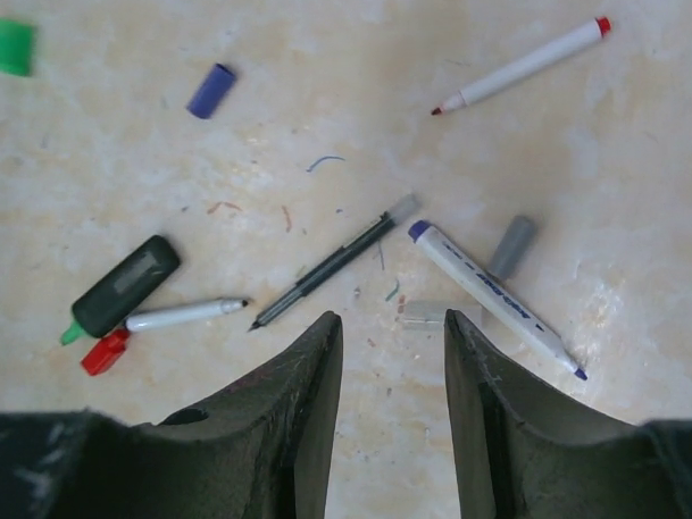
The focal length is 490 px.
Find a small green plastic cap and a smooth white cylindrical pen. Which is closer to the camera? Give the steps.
Small green plastic cap: at (10, 35), depth ≈ 28.9 cm
Smooth white cylindrical pen: at (589, 33), depth ≈ 21.9 cm
Depths: 21.9 < 28.9
Answer: smooth white cylindrical pen
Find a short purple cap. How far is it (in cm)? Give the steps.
Pixel: (221, 78)
Edges: (195, 116), (228, 68)
Size in pixels = √((228 − 195)² + (116 − 68)²) = 58 px
Real size ≈ 3.3 cm
Depth = focal length × real size / size in pixels = 490 × 3.3 / 58 = 27.9 cm
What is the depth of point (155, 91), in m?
0.28
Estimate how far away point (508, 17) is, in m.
0.23
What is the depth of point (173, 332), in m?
0.30
